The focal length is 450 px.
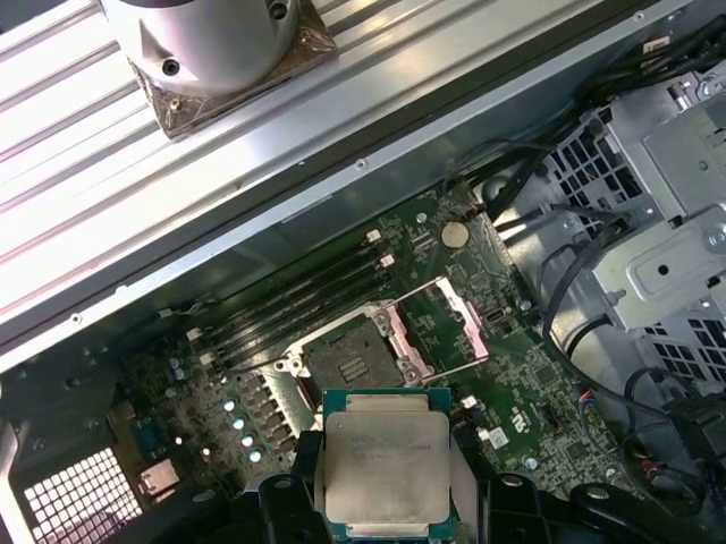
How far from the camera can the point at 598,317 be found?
1.128ft

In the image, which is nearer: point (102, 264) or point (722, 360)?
point (722, 360)

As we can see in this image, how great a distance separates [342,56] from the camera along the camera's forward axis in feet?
1.230

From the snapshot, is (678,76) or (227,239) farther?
(678,76)

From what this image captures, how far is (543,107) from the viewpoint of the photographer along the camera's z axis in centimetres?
28.8

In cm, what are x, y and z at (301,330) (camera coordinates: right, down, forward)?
(-4.4, 3.9, 33.4)

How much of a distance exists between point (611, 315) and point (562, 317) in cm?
8.8

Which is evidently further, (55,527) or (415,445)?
(55,527)

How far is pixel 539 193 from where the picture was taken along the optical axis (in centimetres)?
35.6

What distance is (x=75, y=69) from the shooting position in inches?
14.84

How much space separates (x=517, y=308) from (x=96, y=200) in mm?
346

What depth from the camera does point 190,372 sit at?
334mm

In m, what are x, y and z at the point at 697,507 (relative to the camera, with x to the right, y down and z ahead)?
(0.233, 0.159, 0.308)

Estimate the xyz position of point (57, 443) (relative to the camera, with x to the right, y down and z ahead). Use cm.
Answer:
(-16.6, 9.1, 24.3)

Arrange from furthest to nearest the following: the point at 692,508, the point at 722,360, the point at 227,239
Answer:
the point at 692,508, the point at 722,360, the point at 227,239

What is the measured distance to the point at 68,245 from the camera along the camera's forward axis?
36.2 centimetres

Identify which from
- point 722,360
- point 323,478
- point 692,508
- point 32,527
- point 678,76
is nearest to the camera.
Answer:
point 323,478

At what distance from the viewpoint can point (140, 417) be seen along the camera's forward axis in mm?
329

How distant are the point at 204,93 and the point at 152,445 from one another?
0.274 m

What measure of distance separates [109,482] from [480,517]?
261 mm

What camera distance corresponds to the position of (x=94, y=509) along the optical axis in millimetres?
258

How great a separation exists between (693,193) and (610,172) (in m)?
0.046

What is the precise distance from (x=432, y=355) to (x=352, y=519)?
19.1 centimetres
